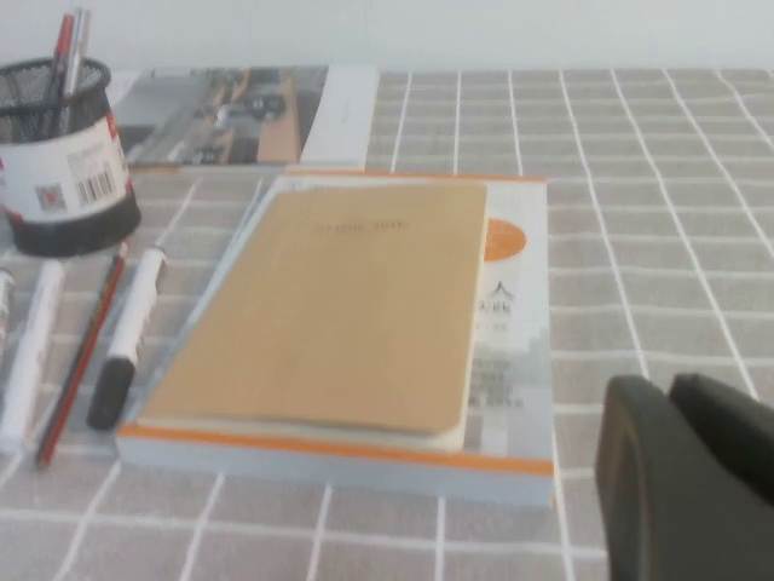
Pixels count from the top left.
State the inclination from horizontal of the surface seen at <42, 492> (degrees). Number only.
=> 0
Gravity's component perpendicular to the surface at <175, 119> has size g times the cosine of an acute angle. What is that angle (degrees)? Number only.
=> 0
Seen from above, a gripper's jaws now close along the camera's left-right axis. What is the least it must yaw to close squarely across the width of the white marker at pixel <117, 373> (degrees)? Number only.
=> 2
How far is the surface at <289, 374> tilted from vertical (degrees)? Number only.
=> 86
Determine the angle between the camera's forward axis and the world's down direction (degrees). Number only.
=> 55
